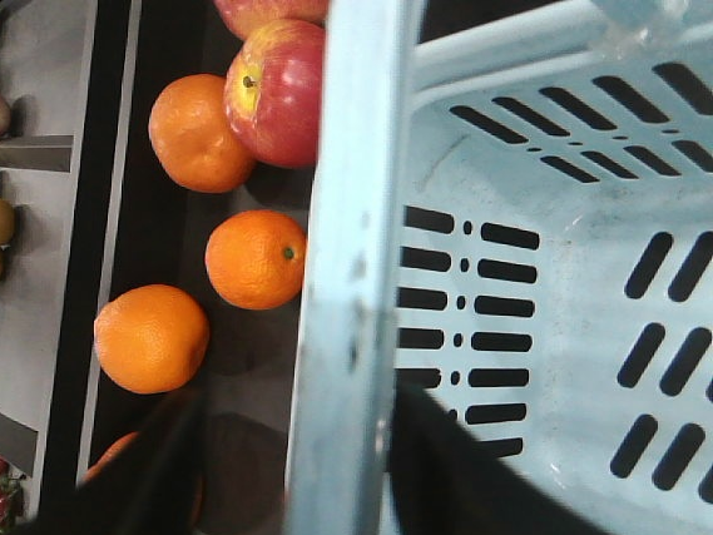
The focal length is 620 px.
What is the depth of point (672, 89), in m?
0.182
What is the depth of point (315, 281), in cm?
8.9
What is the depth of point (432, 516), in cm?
7.6
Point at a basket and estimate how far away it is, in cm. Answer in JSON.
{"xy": [510, 224], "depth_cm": 29.0}
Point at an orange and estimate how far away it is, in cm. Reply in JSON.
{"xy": [199, 150], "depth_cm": 46.7}
